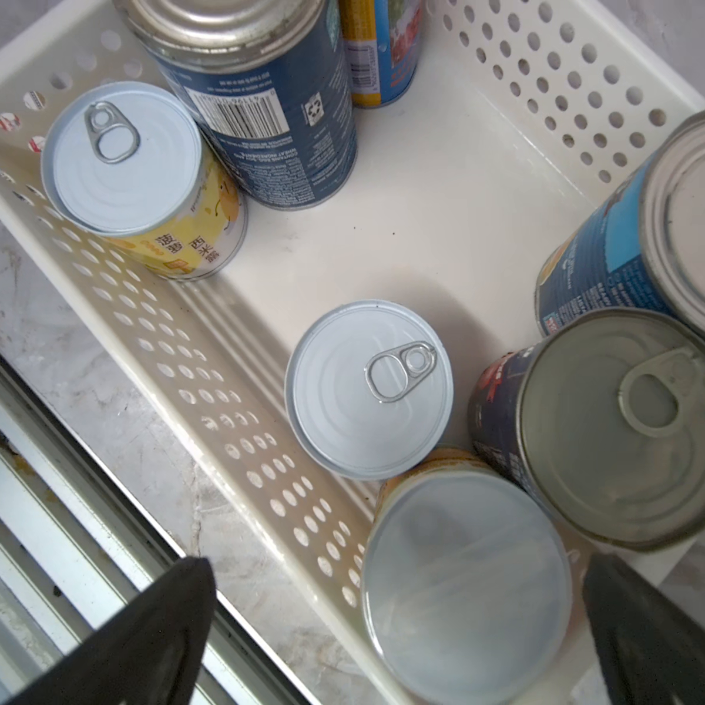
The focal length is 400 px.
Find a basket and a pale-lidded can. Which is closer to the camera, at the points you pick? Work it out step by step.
Basket: at (537, 106), depth ≈ 23.8 cm
Pale-lidded can: at (133, 174), depth ≈ 18.8 cm
Depths: 18.8 < 23.8
Answer: pale-lidded can
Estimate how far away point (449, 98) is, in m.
0.260
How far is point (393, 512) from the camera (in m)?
0.144
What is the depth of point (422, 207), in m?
0.250
